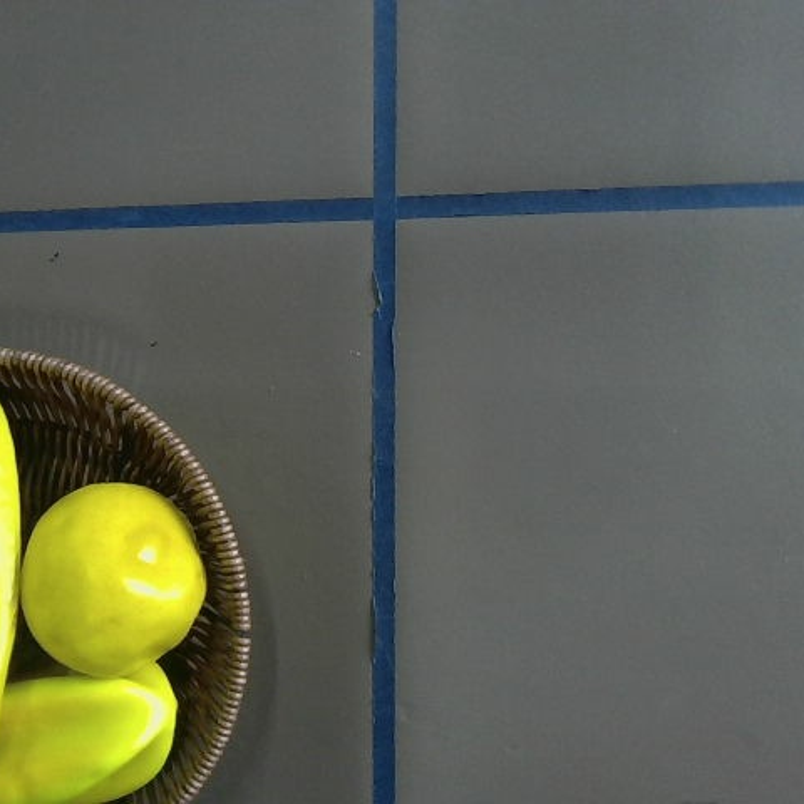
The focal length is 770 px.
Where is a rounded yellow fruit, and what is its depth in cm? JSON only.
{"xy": [113, 570], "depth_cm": 29.4}
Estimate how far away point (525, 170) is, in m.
0.34
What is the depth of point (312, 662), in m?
0.36
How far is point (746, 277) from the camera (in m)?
0.33
